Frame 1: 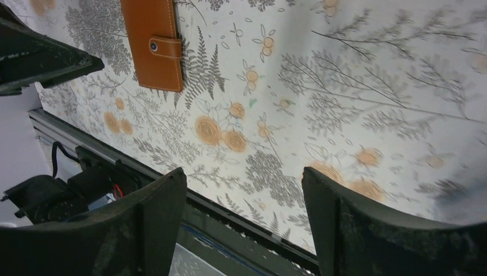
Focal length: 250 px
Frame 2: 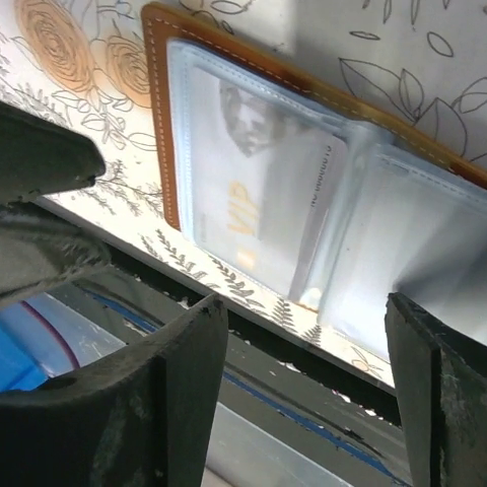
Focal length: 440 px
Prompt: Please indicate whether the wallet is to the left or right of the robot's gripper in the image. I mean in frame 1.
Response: left

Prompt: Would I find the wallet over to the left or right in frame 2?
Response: right

